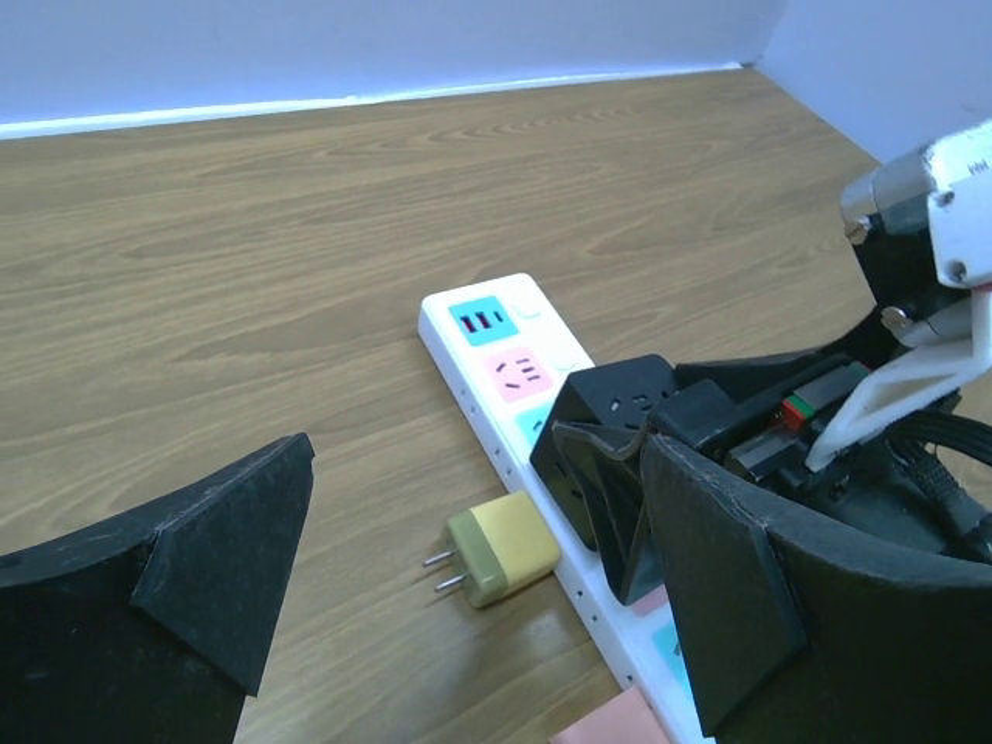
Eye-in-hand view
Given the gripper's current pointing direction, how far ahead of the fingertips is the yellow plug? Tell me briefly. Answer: Around 1.4 inches to go.
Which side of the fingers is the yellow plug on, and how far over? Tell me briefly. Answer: 0.2 inches right, more or less.
